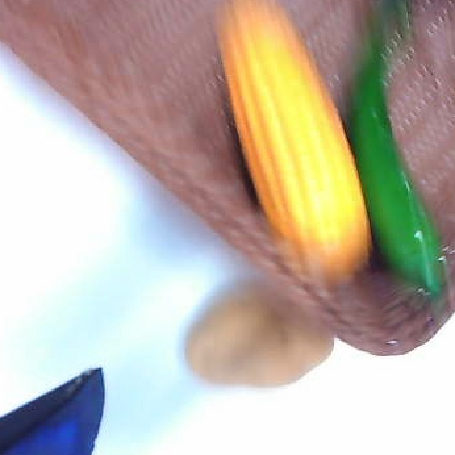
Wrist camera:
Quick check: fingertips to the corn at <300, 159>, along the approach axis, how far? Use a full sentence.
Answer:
The along-axis distance from the fingertips to the corn at <300, 159> works out to 17.3 centimetres.
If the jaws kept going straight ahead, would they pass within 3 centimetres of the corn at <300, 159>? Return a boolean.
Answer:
True
